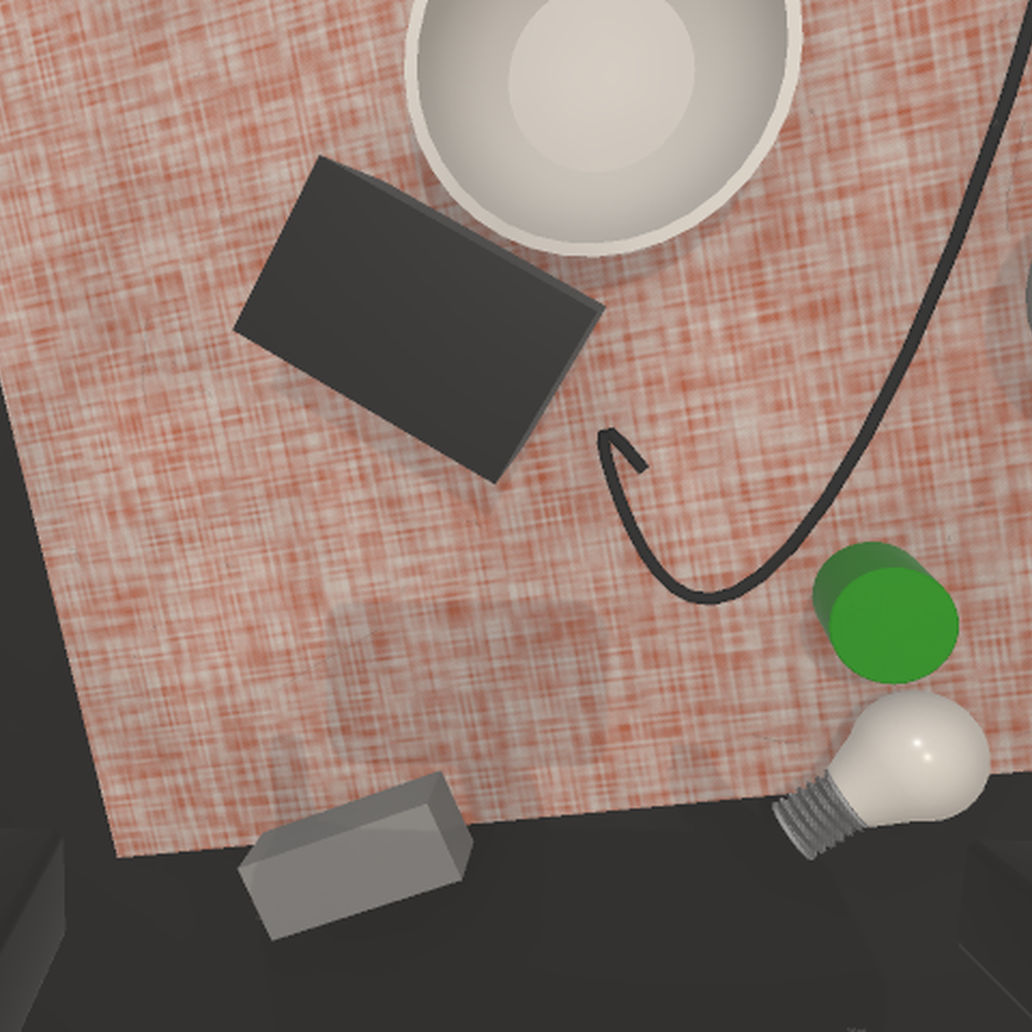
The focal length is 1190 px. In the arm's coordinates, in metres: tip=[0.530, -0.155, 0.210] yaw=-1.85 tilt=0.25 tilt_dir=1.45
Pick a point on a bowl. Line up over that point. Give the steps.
Bowl: at (598, 110)
Where the gripper would land: (596, 507)
Error right in the image ≈ -0.005 m
Error up in the image ≈ 0.101 m
Image right, in the arm's axes = (cos(yaw), sin(yaw)) = (cos(-1.85), sin(-1.85)) = (-0.276, -0.961)
Image up, in the arm's axes = (-sin(yaw), cos(yaw)) = (0.961, -0.276)
Move = error right × image right + error up × image up = -0.005 × (-0.276, -0.961) + 0.101 × (0.961, -0.276) = (0.098, -0.023) m
New position = tip + move = (0.530, -0.155) + (0.098, -0.023) = (0.628, -0.178) m
Distance to move = √(0.098² + (-0.023)²) = 0.101 m
Lined up before the move (within 0.02 m)? 0.101 ≥ 0.02, so no
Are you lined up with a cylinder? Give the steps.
Cylinder: at (884, 613)
Where the gripper would land: (596, 507)
Error right in the image ≈ 0.068 m
Error up in the image ≈ -0.016 m
Image right, in the arm's axes = (cos(yaw), sin(yaw)) = (cos(-1.85), sin(-1.85)) = (-0.276, -0.961)
Image up, in the arm's axes = (-sin(yaw), cos(yaw)) = (0.961, -0.276)
Move = error right × image right + error up × image up = 0.068 × (-0.276, -0.961) + (-0.016) × (0.961, -0.276) = (-0.034, -0.061) m
New position = tip + move = (0.530, -0.155) + (-0.034, -0.061) = (0.496, -0.216) m
Distance to move = √((-0.034)² + (-0.061)²) = 0.070 m
Lined up (within 0.02 m)? 0.070 ≥ 0.02, so no
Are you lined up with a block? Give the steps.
Block: at (416, 317)
Where the gripper would land: (596, 507)
Error right in the image ≈ -0.038 m
Error up in the image ≈ 0.050 m
Image right, in the arm's axes = (cos(yaw), sin(yaw)) = (cos(-1.85), sin(-1.85)) = (-0.276, -0.961)
Image up, in the arm's axes = (-sin(yaw), cos(yaw)) = (0.961, -0.276)
Move = error right × image right + error up × image up = -0.038 × (-0.276, -0.961) + 0.050 × (0.961, -0.276) = (0.059, 0.023) m
New position = tip + move = (0.530, -0.155) + (0.059, 0.023) = (0.589, -0.132) m
Distance to move = √(0.059² + 0.023²) = 0.063 m
Lined up (within 0.02 m)? 0.063 ≥ 0.02, so no
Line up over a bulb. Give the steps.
Bulb: at (891, 772)
Where the gripper would land: (596, 507)
Error right in the image ≈ 0.074 m
Error up in the image ≈ -0.055 m
Image right, in the arm's axes = (cos(yaw), sin(yaw)) = (cos(-1.85), sin(-1.85)) = (-0.276, -0.961)
Image up, in the arm's axes = (-sin(yaw), cos(yaw)) = (0.961, -0.276)
Move = error right × image right + error up × image up = 0.074 × (-0.276, -0.961) + (-0.055) × (0.961, -0.276) = (-0.073, -0.056) m
New position = tip + move = (0.530, -0.155) + (-0.073, -0.056) = (0.457, -0.211) m
Distance to move = √((-0.073)² + (-0.056)²) = 0.092 m
Lined up before the move (within 0.02 m)? 0.092 ≥ 0.02, so no
